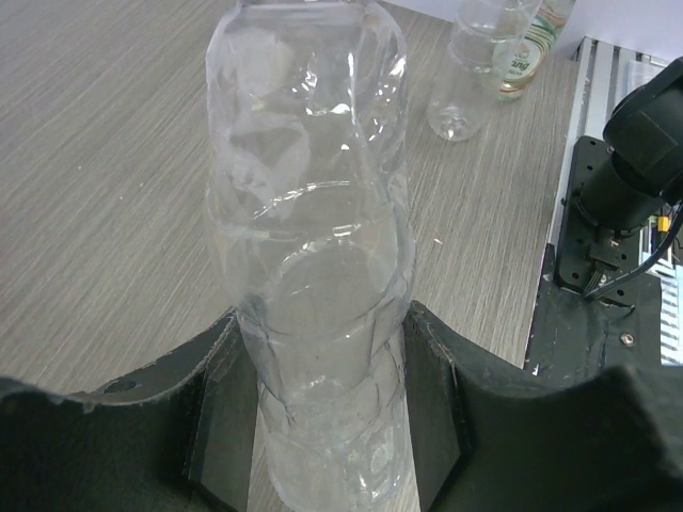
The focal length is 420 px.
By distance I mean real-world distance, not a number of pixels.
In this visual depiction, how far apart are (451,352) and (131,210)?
1.176 feet

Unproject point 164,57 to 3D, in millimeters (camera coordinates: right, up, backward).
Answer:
(-207, 234, -483)

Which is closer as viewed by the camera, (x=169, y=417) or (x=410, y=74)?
(x=169, y=417)

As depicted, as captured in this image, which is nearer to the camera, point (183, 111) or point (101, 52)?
point (183, 111)

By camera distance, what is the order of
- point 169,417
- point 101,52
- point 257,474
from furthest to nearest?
point 101,52 > point 257,474 > point 169,417

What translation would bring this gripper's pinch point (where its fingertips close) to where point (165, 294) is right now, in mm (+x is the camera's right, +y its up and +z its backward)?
(-139, -11, -187)

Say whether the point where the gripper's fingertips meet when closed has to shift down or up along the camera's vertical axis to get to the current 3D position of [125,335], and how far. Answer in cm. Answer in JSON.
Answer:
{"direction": "down", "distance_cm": 4.1}

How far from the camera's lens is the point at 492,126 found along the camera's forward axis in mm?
469

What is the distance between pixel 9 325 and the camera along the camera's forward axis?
31.4 cm

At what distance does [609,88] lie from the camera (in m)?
0.52

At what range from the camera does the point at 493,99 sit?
42.2 centimetres

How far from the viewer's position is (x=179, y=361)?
0.09 metres

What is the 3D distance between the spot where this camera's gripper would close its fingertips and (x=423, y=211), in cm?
27.0

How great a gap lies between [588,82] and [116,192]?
1.843 feet

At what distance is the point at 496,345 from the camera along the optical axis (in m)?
0.34

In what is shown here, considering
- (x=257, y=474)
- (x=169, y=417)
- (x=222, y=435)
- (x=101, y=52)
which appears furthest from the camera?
(x=101, y=52)

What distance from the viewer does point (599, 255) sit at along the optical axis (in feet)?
1.22

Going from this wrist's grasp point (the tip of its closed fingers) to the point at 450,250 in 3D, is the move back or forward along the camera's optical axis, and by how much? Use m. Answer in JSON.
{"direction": "forward", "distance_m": 0.231}

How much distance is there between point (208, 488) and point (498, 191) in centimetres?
40.5

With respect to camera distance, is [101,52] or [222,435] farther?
[101,52]

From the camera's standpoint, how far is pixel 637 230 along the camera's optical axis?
391 mm

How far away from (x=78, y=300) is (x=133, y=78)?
0.27m

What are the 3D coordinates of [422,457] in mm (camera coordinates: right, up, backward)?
(20, -49, -103)

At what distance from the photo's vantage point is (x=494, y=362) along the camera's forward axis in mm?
89

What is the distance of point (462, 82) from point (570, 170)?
6.10 inches

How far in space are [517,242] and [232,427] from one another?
0.36 metres

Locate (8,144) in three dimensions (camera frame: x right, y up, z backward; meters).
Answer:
(-0.323, 0.110, -0.401)
